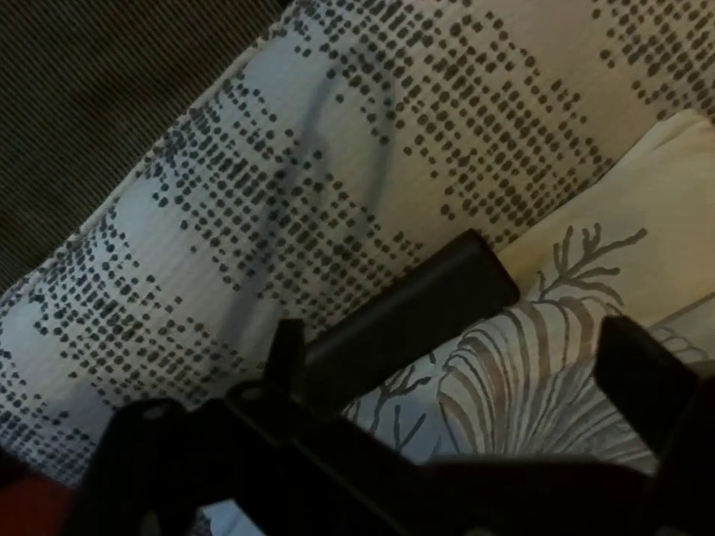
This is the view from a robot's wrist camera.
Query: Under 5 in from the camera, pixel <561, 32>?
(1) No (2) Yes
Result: 1
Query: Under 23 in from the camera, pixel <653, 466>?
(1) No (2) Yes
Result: 2
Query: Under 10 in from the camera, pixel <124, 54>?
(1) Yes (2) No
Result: 2
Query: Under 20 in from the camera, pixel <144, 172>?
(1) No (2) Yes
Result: 2
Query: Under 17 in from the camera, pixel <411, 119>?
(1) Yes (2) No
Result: 1
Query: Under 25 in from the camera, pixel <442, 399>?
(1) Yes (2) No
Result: 1
